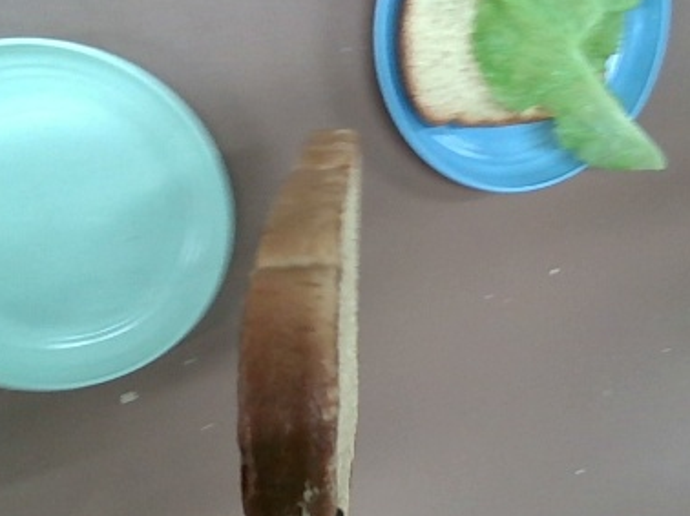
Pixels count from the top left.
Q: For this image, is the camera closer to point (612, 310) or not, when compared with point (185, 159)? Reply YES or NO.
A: NO
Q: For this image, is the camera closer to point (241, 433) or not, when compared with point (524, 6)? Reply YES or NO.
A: YES
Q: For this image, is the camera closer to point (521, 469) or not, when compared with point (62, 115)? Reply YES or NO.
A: NO
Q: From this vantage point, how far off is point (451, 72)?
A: About 42.8 cm.
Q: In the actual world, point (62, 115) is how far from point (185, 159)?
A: Roughly 6.9 cm in a straight line.
